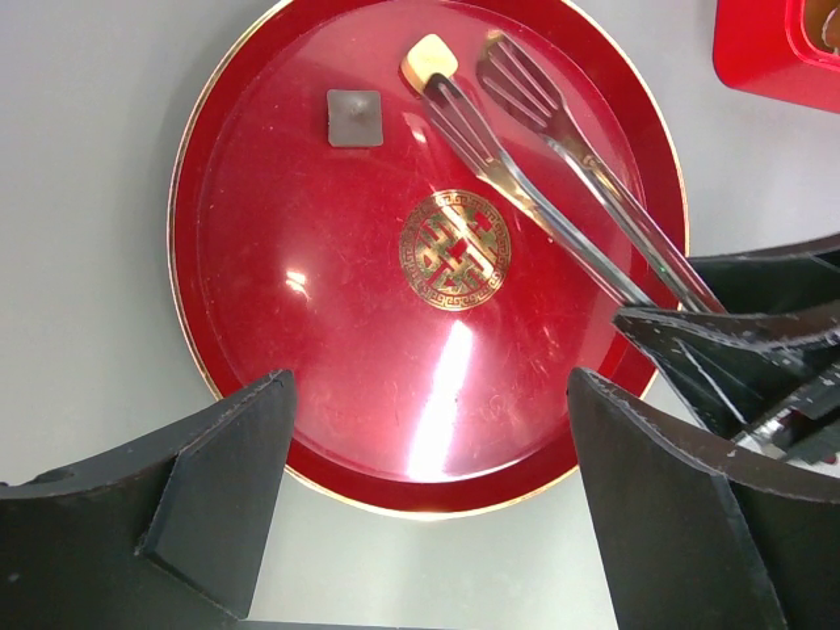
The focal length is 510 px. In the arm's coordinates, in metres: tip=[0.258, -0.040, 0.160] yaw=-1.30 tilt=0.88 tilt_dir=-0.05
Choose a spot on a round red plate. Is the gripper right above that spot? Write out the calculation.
Round red plate: pixel (433, 387)
Where the gripper would land: (342, 340)
Offset right in the image ≈ 0.054 m
Offset up in the image ≈ -0.030 m
Image right, in the arm's axes = (cos(yaw), sin(yaw)) = (cos(-1.30), sin(-1.30)) = (0.267, -0.964)
Image up, in the arm's axes = (-sin(yaw), cos(yaw)) = (0.964, 0.267)
Move = offset right * image right + offset up * image up = 0.054 * (0.267, -0.964) + (-0.030) * (0.964, 0.267) = (-0.015, -0.060) m
Goal = tip + move = (0.258, -0.040) + (-0.015, -0.060) = (0.243, -0.100) m
Length of the move = sqrt((-0.015)^2 + (-0.060)^2) = 0.062 m
Lined up (within 0.02 m)? 0.062 >= 0.02, so no
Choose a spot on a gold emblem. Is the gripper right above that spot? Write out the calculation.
Gold emblem: pixel (456, 239)
Where the gripper would land: (342, 340)
Offset right in the image ≈ 0.067 m
Offset up in the image ≈ 0.057 m
Image right, in the arm's axes = (cos(yaw), sin(yaw)) = (cos(-1.30), sin(-1.30)) = (0.267, -0.964)
Image up, in the arm's axes = (-sin(yaw), cos(yaw)) = (0.964, 0.267)
Move = offset right * image right + offset up * image up = 0.067 * (0.267, -0.964) + 0.057 * (0.964, 0.267) = (0.073, -0.049) m
Goal = tip + move = (0.258, -0.040) + (0.073, -0.049) = (0.331, -0.089) m
Length of the move = sqrt(0.073^2 + (-0.049)^2) = 0.088 m
Lined up (within 0.02 m)? 0.088 >= 0.02, so no
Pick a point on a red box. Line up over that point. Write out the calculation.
Red box: pixel (768, 55)
Where the gripper would land: (342, 340)
Offset right in the image ≈ 0.267 m
Offset up in the image ≈ 0.176 m
Image right, in the arm's axes = (cos(yaw), sin(yaw)) = (cos(-1.30), sin(-1.30)) = (0.267, -0.964)
Image up, in the arm's axes = (-sin(yaw), cos(yaw)) = (0.964, 0.267)
Move = offset right * image right + offset up * image up = 0.267 * (0.267, -0.964) + 0.176 * (0.964, 0.267) = (0.241, -0.210) m
Goal = tip + move = (0.258, -0.040) + (0.241, -0.210) = (0.499, -0.250) m
Length of the move = sqrt(0.241^2 + (-0.210)^2) = 0.320 m
Lined up to begin with (within 0.02 m)? 0.320 >= 0.02, so no
